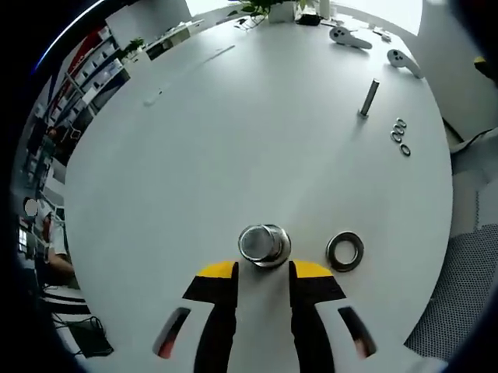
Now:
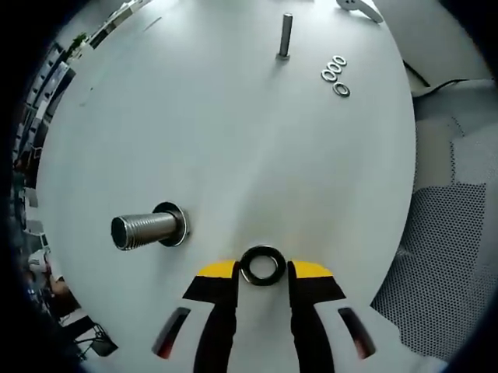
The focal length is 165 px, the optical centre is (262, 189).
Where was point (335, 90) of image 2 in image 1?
[400, 150]
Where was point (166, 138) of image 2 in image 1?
[267, 166]
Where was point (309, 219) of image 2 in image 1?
[383, 253]
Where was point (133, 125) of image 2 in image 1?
[224, 143]
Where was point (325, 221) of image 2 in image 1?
[393, 256]
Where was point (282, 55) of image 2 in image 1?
[363, 114]
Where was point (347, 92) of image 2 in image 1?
[408, 152]
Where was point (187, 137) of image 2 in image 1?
[290, 170]
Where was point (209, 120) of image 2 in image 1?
[311, 159]
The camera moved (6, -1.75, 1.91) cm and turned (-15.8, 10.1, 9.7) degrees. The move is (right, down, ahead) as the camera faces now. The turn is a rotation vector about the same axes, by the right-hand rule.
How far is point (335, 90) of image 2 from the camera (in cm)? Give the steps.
Match in image 1: (400, 150)
Lens distortion: too large to triangulate
Estimated depth ~ 13.6 cm
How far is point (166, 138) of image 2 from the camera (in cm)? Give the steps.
Match in image 1: (267, 166)
Lens distortion: too large to triangulate
Estimated depth ~ 13.3 cm
